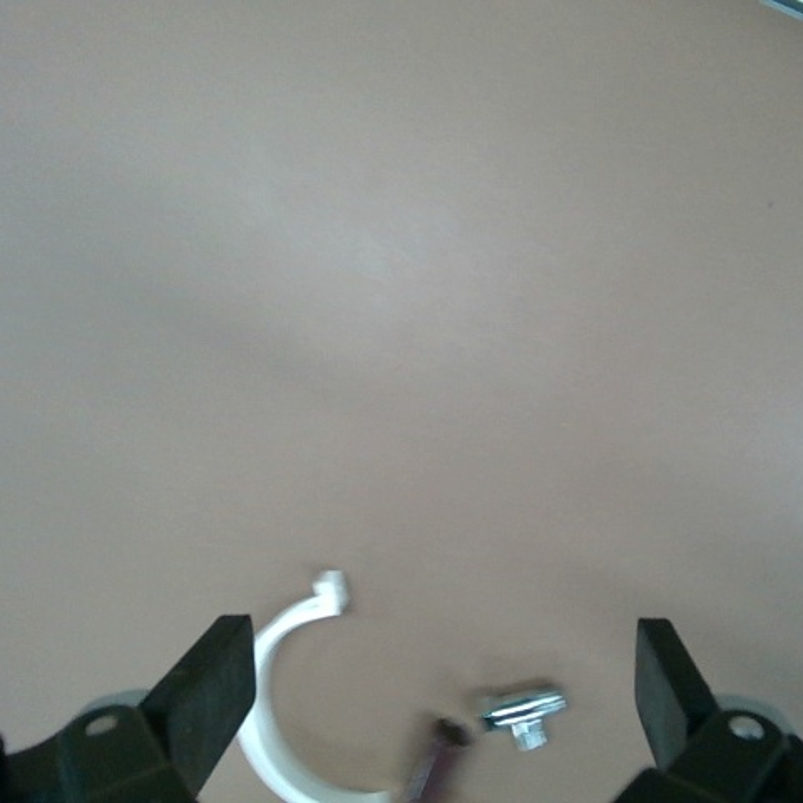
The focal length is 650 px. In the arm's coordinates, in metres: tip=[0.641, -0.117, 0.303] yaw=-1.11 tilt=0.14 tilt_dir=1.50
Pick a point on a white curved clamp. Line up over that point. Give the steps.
White curved clamp: pixel (273, 760)
Going straight down, the gripper lands at: (523, 488)
Offset right in the picture ~ -0.190 m
Offset up in the picture ~ -0.205 m
Picture right, in the arm's axes = (cos(yaw), sin(yaw)) = (cos(-1.11), sin(-1.11)) = (0.445, -0.896)
Picture up, in the arm's axes = (-sin(yaw), cos(yaw)) = (0.896, 0.445)
Move = offset right * picture right + offset up * picture up = -0.190 * (0.445, -0.896) + (-0.205) * (0.896, 0.445) = (-0.268, 0.079) m
Goal = tip + move = (0.641, -0.117) + (-0.268, 0.079) = (0.373, -0.038) m
Distance to move = sqrt((-0.268)**2 + 0.079**2) = 0.279 m
Lined up to begin with (within 0.02 m)? 0.279 >= 0.02, so no
